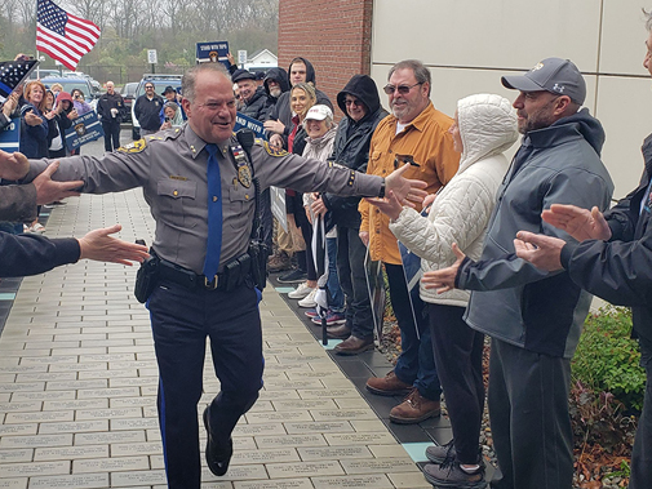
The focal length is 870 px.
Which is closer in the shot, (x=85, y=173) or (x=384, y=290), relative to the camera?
(x=85, y=173)

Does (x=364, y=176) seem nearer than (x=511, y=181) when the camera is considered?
No

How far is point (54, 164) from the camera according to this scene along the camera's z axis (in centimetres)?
406

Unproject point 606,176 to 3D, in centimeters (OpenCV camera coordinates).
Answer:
(120, -29, 376)

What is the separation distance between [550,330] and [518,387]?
29 cm

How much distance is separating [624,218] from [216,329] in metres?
1.99

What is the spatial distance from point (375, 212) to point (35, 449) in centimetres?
277

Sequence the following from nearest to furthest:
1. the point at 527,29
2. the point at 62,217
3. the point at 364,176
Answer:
the point at 364,176, the point at 527,29, the point at 62,217

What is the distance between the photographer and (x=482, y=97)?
460 cm

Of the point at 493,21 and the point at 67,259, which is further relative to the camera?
the point at 493,21

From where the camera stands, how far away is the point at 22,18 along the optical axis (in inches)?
2978

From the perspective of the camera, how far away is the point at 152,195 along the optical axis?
4.36 meters

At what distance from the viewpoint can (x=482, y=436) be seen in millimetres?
5603

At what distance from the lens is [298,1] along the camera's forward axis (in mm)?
17725

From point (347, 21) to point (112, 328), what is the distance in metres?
8.09

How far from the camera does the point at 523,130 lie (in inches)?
156

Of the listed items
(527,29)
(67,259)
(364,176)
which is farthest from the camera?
(527,29)

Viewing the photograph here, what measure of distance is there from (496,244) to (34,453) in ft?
10.00

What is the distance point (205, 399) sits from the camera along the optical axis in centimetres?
615

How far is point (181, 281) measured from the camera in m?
4.25

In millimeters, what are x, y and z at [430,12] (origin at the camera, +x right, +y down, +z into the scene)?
(1295, -2883, 10802)

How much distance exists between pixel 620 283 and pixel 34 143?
10.9 m

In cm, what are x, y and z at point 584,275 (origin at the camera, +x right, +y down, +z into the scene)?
(92, 11, 313)
